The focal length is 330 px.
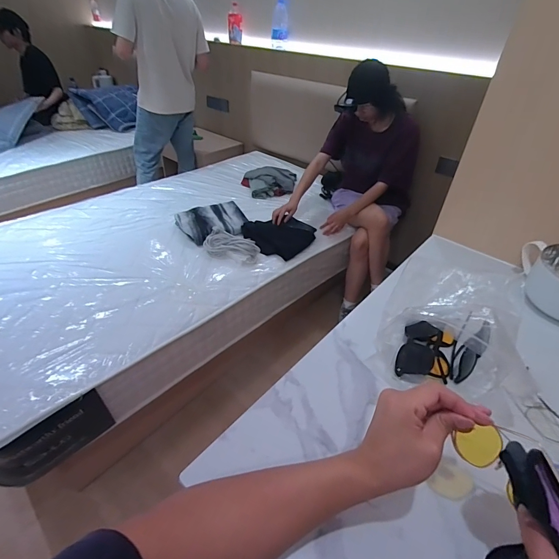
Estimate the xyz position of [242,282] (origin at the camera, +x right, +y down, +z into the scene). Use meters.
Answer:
(-0.152, 0.011, 1.365)

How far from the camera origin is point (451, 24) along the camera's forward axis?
1.88 m

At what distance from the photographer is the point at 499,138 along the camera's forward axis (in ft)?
2.33

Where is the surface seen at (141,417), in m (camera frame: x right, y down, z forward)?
(-0.524, 0.521, 1.255)

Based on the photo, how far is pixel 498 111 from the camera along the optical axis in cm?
68.3

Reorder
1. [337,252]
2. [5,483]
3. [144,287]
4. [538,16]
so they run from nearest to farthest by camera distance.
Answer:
1. [538,16]
2. [5,483]
3. [144,287]
4. [337,252]

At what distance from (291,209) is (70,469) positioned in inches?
52.94

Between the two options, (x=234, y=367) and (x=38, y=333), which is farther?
(x=234, y=367)

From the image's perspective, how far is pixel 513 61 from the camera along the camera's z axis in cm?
63.2

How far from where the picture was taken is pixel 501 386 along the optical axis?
0.51 m

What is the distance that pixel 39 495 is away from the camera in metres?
1.07

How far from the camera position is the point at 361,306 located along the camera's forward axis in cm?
64.1

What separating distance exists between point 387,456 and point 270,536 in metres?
0.14

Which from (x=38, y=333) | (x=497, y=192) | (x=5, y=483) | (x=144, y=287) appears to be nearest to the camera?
(x=497, y=192)

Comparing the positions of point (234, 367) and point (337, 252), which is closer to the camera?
point (234, 367)

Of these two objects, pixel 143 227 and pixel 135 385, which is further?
pixel 143 227

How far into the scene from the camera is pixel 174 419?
1.43 metres

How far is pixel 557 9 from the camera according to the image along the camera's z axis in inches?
22.47

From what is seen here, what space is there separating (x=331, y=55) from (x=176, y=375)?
2263 millimetres

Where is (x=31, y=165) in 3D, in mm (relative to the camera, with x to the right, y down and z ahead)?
(-1694, -778, 2264)

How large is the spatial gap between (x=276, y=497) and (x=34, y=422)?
34.24 inches

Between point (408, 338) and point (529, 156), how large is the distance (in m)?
0.49

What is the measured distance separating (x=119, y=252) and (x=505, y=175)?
144.6 cm
